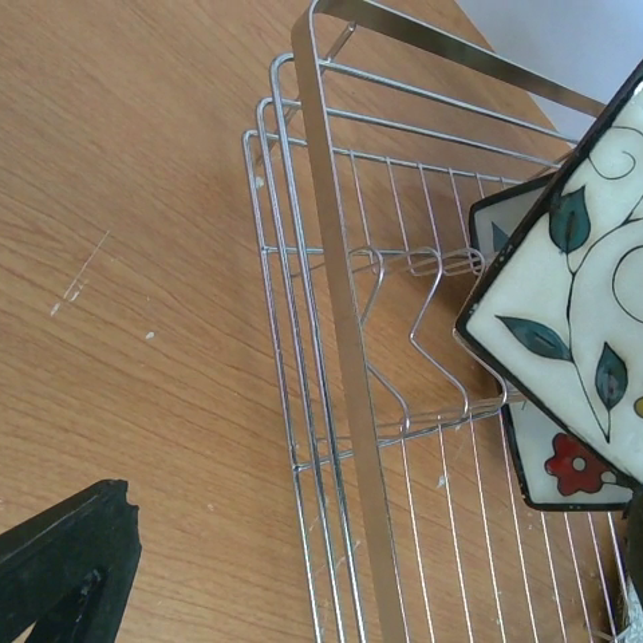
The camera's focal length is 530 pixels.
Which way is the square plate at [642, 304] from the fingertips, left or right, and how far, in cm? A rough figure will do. I'd say 11 centimetres to the right.
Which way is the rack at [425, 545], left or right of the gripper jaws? Right, no doubt.
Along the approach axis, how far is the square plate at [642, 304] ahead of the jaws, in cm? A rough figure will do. Roughly 14 centimetres ahead of the tips.
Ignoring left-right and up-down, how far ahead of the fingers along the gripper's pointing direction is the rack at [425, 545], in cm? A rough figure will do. I'd say 17 centimetres.
